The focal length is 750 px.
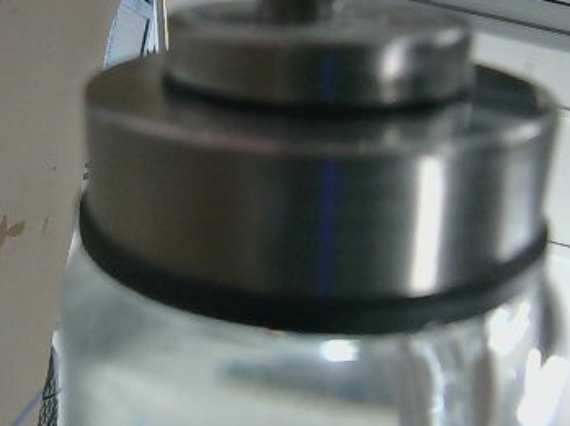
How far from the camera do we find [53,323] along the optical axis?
62.7 cm

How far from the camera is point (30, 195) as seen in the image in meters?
0.478

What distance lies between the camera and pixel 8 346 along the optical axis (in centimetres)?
51.5

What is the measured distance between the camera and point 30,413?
62.0 cm

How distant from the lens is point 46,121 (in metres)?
0.476

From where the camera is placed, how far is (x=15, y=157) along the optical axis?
43.7 cm

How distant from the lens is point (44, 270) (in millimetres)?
558

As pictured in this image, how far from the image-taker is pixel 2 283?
1.543 feet

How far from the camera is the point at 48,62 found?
453 mm
